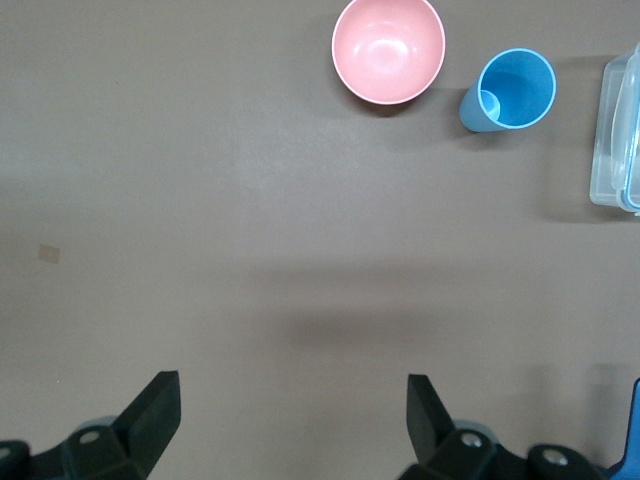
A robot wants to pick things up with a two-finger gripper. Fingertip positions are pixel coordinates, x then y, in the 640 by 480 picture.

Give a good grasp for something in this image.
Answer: [[469, 72], [509, 138]]

